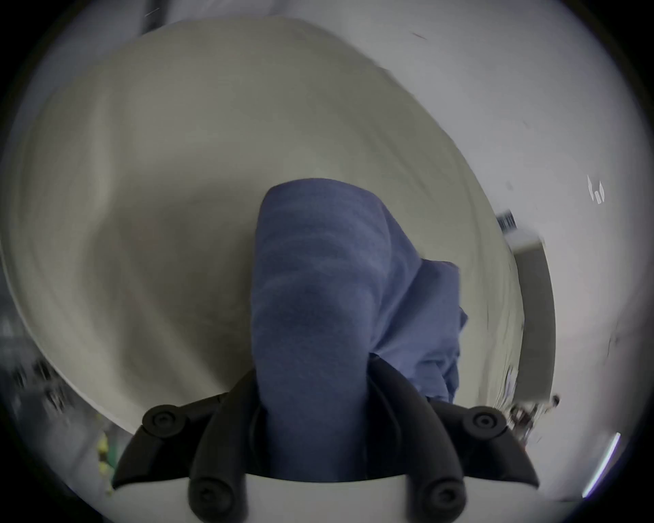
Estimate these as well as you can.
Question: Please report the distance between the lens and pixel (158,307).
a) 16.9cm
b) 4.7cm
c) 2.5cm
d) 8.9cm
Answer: d) 8.9cm

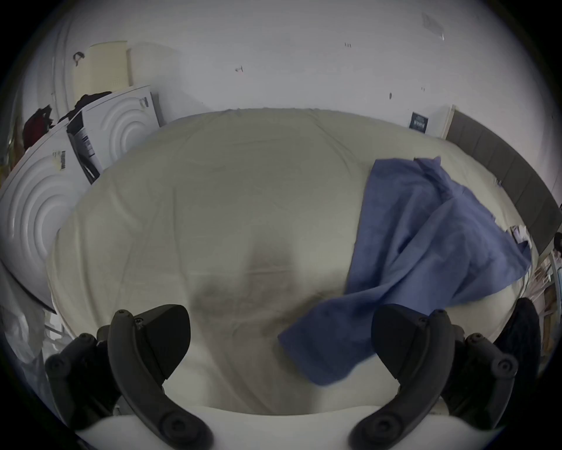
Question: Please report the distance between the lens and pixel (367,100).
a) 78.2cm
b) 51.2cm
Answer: a) 78.2cm

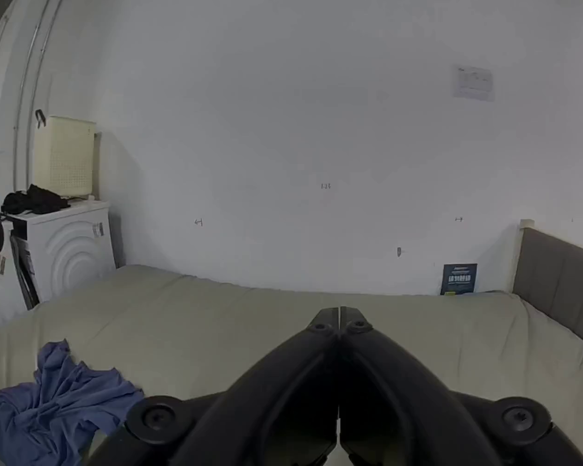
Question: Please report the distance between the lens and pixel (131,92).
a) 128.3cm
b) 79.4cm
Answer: a) 128.3cm

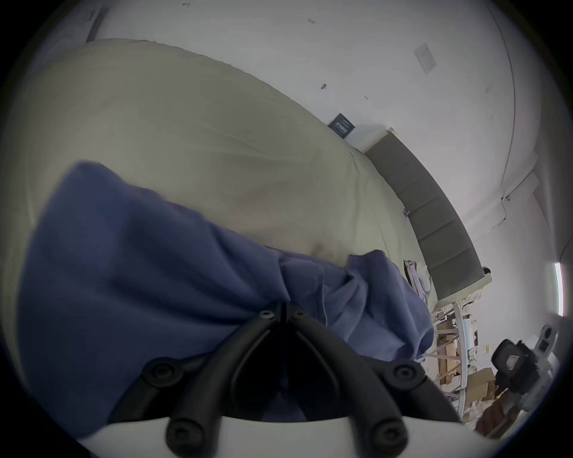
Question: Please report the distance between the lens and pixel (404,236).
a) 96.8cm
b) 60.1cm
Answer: b) 60.1cm

